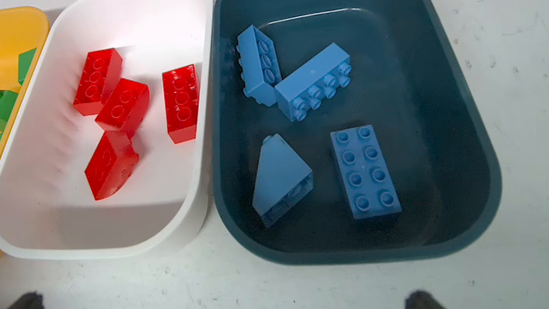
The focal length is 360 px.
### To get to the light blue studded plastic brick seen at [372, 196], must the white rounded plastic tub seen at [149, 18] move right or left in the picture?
right

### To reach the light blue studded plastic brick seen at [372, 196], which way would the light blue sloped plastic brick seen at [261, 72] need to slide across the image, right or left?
right

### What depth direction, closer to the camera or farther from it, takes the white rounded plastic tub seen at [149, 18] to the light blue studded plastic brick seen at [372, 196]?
closer

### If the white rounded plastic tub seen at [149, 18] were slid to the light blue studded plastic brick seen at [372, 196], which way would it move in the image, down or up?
down

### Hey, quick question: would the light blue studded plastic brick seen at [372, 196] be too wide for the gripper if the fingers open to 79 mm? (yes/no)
no

